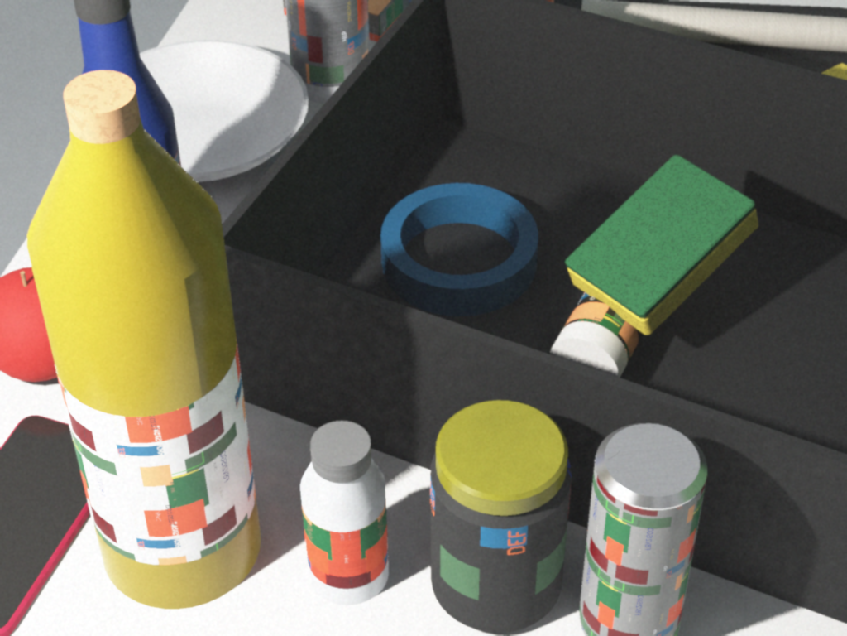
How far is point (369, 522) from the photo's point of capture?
83.6 cm

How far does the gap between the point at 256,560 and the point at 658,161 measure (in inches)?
15.88

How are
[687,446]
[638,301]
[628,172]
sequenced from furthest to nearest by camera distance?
[628,172]
[638,301]
[687,446]

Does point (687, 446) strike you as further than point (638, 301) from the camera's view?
No

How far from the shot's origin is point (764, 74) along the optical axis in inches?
40.31

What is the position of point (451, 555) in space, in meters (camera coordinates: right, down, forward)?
(0.014, 0.120, 0.829)

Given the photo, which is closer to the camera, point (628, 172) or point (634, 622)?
point (634, 622)

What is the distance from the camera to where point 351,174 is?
1.05 meters

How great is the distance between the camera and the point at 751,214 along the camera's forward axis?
967 millimetres

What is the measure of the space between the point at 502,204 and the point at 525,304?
7.4 centimetres

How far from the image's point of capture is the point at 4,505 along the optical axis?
3.014ft

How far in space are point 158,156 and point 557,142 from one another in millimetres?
474

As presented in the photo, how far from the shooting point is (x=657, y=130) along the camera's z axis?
3.578 feet

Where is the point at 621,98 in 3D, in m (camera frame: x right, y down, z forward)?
(0.131, -0.145, 1.086)

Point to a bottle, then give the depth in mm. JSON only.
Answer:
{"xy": [345, 516], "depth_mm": 826}

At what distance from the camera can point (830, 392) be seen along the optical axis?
3.221ft

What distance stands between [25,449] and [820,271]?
1.672 feet

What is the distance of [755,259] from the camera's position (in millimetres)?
1065
